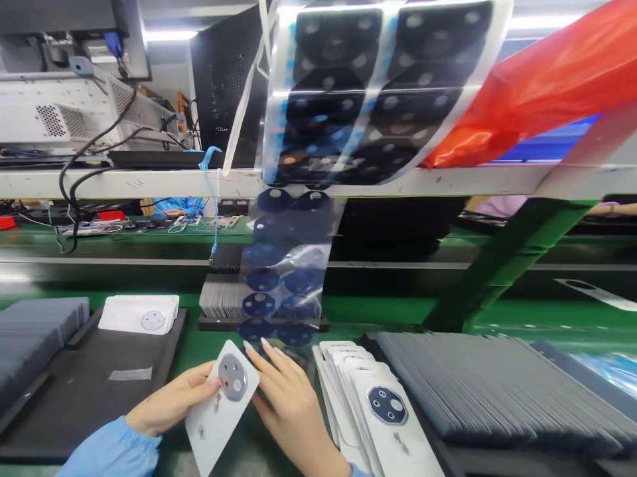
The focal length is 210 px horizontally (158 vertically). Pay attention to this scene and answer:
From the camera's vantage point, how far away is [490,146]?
1.207 ft

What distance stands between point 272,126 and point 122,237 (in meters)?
1.17

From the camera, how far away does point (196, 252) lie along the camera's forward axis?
111.6 cm

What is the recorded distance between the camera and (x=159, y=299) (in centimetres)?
42.4

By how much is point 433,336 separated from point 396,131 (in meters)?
0.50

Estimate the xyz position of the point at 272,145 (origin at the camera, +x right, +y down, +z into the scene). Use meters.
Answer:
(-0.036, -0.100, 0.173)

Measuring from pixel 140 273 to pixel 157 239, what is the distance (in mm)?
342

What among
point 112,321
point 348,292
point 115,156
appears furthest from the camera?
point 348,292

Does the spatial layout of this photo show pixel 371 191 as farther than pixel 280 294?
Yes

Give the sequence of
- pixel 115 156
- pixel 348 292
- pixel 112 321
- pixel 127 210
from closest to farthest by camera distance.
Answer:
pixel 115 156 → pixel 112 321 → pixel 348 292 → pixel 127 210

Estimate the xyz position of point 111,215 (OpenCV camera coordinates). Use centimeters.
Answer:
(-119.2, -18.9, 93.5)

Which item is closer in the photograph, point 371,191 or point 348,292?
point 371,191

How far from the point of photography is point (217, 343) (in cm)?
43.9

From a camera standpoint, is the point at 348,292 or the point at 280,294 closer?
the point at 280,294

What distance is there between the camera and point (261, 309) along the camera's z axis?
0.31 m

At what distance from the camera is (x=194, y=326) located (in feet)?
1.43

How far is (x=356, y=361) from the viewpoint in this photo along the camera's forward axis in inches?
17.06

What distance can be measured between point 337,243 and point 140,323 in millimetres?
973

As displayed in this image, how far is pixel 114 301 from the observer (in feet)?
1.25

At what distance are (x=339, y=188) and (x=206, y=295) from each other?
41.3 cm

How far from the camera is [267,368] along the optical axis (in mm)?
274

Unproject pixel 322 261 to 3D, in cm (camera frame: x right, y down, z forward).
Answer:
(0.4, 4.6, 33.5)

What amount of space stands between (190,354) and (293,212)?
0.43 metres
